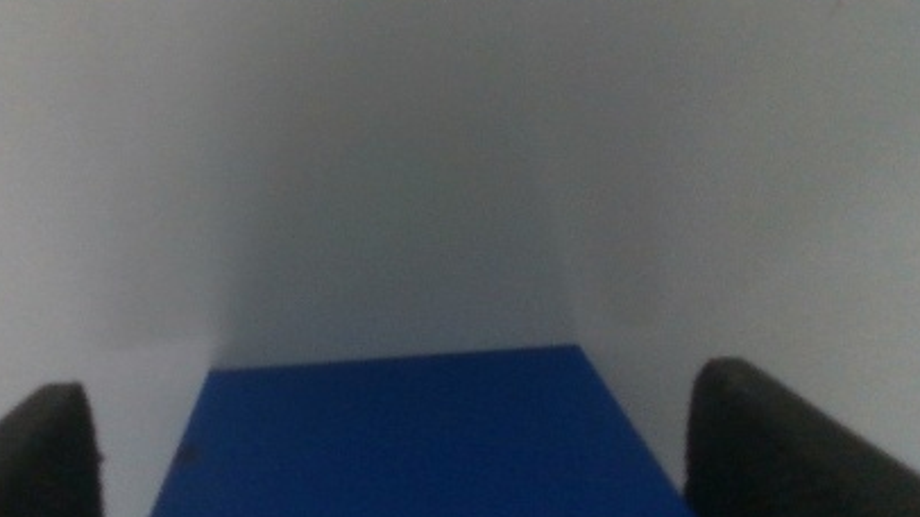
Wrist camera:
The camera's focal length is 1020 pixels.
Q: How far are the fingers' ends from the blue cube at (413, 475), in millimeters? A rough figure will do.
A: 5
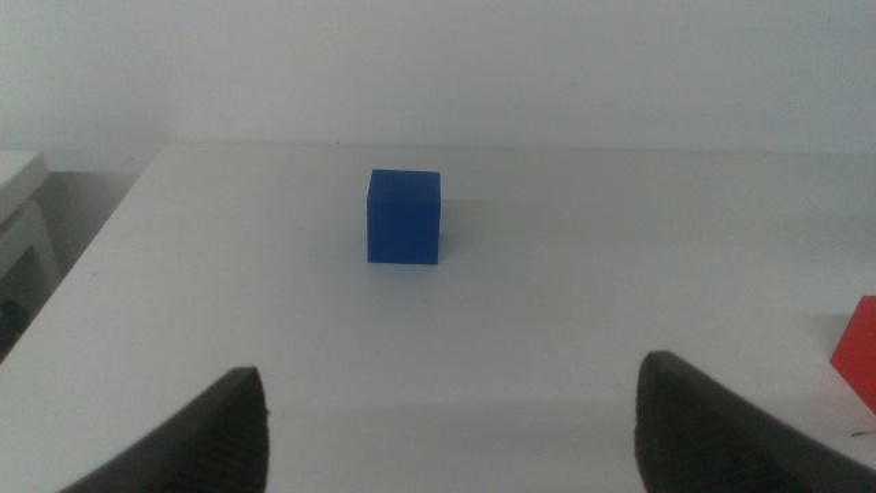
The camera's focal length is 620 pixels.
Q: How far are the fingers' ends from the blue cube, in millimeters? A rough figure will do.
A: 302
